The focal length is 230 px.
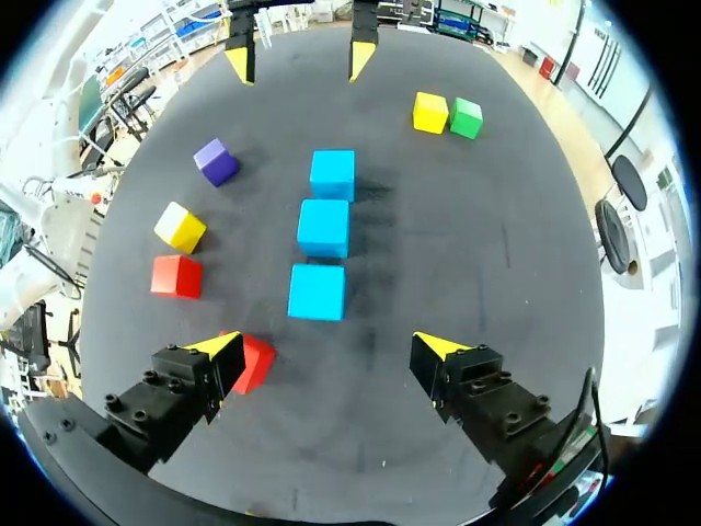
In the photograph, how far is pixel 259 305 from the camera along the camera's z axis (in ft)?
0.52

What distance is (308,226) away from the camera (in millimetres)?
141

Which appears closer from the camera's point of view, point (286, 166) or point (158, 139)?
point (286, 166)

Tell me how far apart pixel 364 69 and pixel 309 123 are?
0.482ft

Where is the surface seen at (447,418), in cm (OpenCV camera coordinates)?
(4.1, 6.1, 6.3)

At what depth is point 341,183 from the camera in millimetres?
153

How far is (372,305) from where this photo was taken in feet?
0.50

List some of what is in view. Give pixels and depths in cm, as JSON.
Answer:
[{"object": "red cube", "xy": [255, 363], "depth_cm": 11.7}]

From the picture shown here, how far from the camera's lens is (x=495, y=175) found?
177 mm

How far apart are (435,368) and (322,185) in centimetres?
13.2

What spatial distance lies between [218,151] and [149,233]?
12.0 centimetres

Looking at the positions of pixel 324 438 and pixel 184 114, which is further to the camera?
pixel 184 114

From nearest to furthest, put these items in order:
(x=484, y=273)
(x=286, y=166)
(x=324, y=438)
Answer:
(x=324, y=438), (x=484, y=273), (x=286, y=166)

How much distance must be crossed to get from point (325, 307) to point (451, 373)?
76mm

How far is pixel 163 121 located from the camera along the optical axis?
26.6 centimetres

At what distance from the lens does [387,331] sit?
0.14m

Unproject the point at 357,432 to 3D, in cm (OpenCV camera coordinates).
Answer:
(1.5, 12.1, 12.3)

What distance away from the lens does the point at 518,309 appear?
13.8 cm
